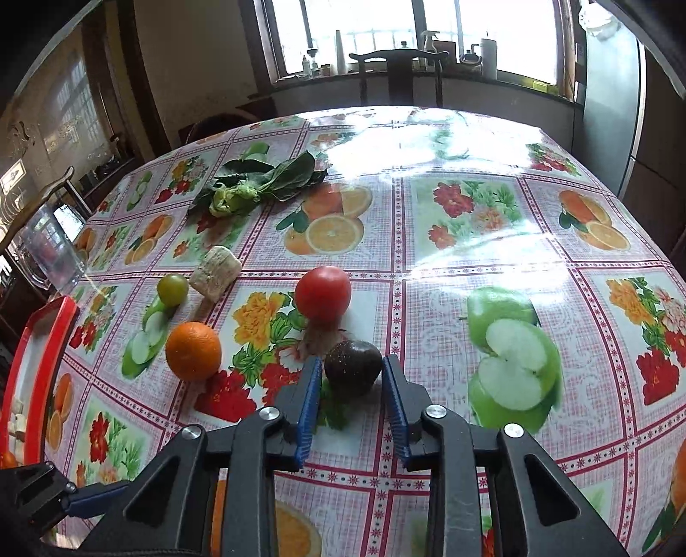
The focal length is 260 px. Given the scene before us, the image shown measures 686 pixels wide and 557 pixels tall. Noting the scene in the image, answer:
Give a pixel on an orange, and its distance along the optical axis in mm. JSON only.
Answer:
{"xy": [193, 351], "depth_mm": 121}

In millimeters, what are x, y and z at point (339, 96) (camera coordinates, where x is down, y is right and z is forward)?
(-1044, -54, 1097)

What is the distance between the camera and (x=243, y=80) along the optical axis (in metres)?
1.077

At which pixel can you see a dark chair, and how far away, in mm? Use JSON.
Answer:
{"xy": [401, 71], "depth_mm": 878}

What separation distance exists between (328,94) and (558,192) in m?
1.370

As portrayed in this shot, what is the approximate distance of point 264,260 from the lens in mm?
197

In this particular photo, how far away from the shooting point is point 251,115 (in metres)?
1.240

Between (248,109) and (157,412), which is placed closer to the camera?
(157,412)

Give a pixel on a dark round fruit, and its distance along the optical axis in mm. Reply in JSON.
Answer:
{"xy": [353, 366], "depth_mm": 115}

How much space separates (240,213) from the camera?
0.244 metres

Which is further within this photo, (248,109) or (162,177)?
(248,109)

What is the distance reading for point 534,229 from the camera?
0.166 meters

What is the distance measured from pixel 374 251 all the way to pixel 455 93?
1321 mm

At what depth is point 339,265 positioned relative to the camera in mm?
182

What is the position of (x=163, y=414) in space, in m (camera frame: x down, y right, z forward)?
(0.075, -0.117, 0.122)

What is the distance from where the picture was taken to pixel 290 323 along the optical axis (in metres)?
0.158

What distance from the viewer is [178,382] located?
0.448 ft

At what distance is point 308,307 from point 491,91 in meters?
1.470

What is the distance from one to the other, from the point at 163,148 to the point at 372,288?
6.378ft

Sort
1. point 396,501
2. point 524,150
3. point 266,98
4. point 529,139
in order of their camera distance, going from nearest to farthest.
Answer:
point 396,501, point 524,150, point 529,139, point 266,98
